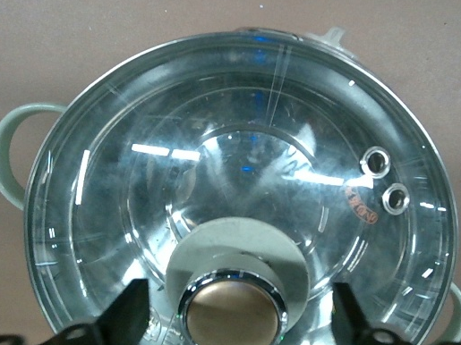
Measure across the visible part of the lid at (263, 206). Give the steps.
Actual size ≈ 23.1 cm
Opposite edges: (26, 206), (454, 206)
Size in the image = 454 - 26 = 428 px
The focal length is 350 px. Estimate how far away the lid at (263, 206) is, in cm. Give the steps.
Depth = focal length * actual size / size in the image = 350 * 23.1 / 428 = 18.9 cm
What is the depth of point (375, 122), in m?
0.181
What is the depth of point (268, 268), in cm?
14.6
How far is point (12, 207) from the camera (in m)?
0.331
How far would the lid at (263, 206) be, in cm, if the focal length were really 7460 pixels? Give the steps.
Depth = focal length * actual size / size in the image = 7460 * 23.1 / 428 = 402.6 cm
